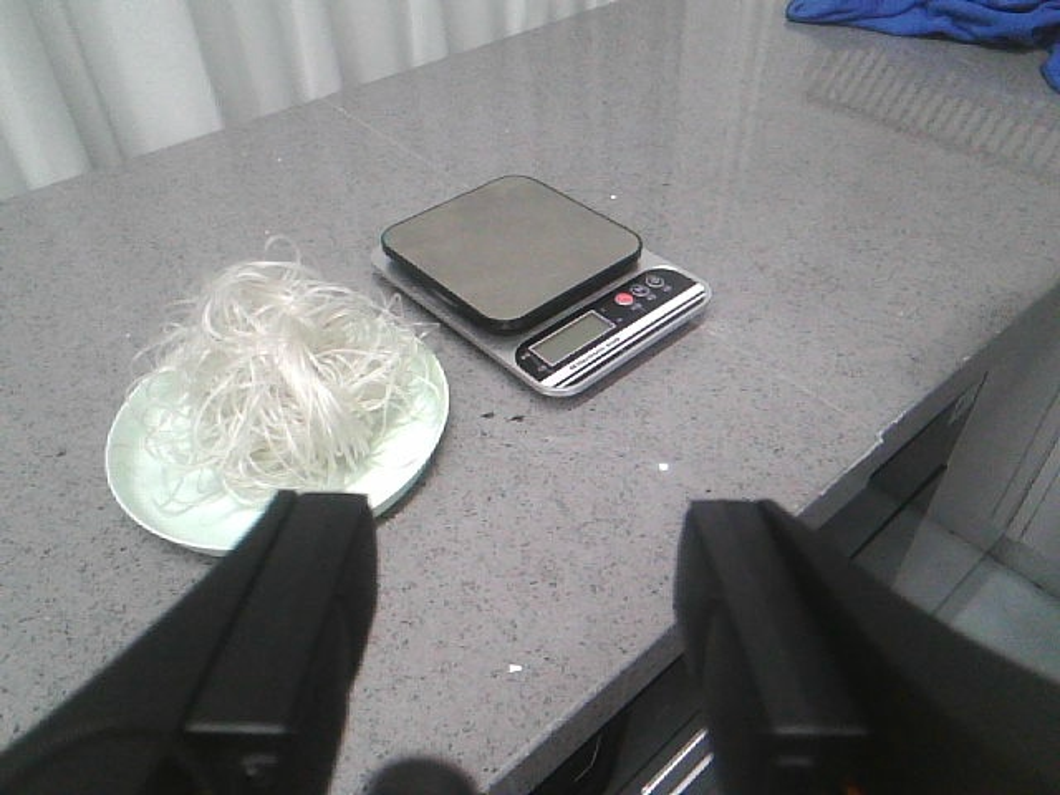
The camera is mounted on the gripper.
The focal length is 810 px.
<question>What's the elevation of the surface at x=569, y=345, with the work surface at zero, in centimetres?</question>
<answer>2.2 cm</answer>
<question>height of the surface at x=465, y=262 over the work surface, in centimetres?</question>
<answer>3.7 cm</answer>
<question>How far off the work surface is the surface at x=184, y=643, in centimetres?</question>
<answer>25.9 cm</answer>
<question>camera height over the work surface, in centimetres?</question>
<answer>33.3 cm</answer>
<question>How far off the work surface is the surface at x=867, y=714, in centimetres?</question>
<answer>25.5 cm</answer>
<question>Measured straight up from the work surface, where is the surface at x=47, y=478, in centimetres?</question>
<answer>0.0 cm</answer>
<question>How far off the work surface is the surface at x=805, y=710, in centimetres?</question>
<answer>25.4 cm</answer>
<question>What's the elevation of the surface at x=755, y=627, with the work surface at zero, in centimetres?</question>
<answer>25.1 cm</answer>
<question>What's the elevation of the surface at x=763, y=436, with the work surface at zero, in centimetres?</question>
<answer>0.0 cm</answer>
